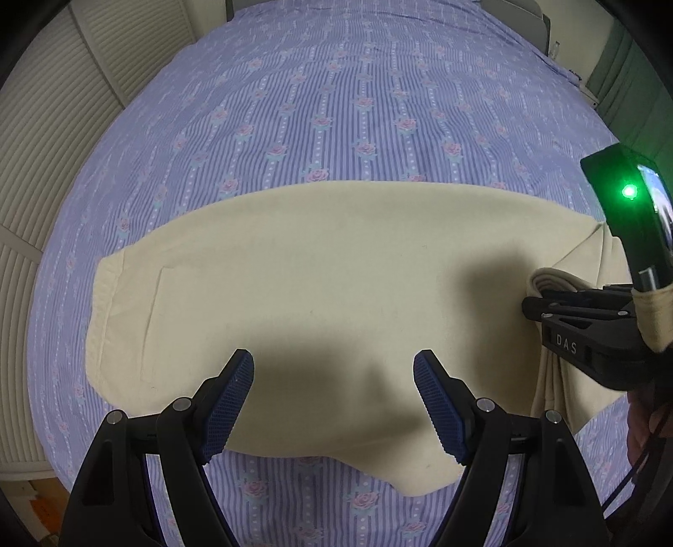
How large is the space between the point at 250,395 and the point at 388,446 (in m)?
0.107

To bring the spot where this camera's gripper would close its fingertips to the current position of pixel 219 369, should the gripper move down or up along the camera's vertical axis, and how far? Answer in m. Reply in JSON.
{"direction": "down", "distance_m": 0.027}

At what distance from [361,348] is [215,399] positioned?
4.63 inches

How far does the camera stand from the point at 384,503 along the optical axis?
0.152 metres

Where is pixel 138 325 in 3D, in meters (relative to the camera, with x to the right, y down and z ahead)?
(-0.176, 0.035, 0.184)

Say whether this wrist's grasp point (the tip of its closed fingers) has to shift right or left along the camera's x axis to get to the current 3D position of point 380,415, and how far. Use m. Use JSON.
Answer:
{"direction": "right", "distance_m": 0.033}

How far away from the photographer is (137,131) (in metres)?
0.315

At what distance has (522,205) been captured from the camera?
0.665 feet

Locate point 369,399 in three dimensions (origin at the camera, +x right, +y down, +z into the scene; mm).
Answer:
(26, 79, 168)

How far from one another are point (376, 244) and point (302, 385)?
0.382ft

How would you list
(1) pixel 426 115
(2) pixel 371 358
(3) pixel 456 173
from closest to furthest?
(2) pixel 371 358
(3) pixel 456 173
(1) pixel 426 115

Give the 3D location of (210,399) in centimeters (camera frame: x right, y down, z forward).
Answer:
(-4.2, 3.9, 7.6)

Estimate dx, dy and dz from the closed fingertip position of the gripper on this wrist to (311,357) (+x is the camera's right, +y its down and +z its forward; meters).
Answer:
(-0.015, 0.015, 0.046)

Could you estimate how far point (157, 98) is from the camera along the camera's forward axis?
0.358 meters

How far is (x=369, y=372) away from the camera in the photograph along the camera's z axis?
0.568 ft

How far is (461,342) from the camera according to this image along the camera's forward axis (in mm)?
176

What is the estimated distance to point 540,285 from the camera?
16.3cm

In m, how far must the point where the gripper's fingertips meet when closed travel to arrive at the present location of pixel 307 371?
0.053

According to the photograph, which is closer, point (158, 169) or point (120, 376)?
point (120, 376)

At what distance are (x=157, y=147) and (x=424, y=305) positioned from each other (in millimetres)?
413

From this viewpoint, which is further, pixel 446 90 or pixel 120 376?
pixel 446 90

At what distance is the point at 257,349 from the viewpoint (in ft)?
0.583

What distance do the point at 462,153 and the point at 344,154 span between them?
0.137 meters

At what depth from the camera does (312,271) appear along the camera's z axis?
0.189m

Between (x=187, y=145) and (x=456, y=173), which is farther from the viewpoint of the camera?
(x=187, y=145)

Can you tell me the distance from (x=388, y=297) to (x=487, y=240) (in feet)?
0.349

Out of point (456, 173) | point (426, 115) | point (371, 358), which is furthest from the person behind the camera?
point (426, 115)
